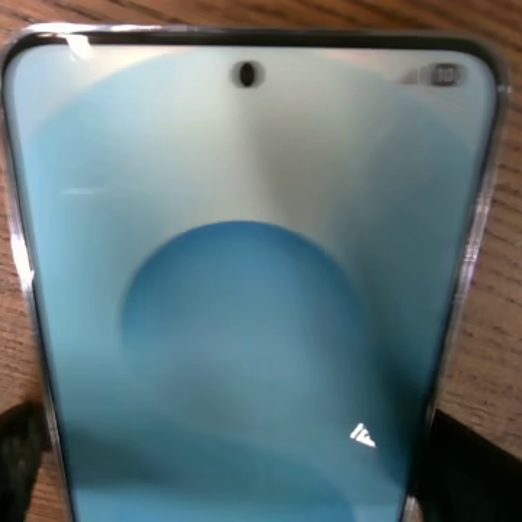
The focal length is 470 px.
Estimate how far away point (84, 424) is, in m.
0.089
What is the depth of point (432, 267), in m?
0.077
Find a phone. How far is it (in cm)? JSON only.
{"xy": [250, 167], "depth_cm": 7.1}
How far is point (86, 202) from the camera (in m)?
0.074
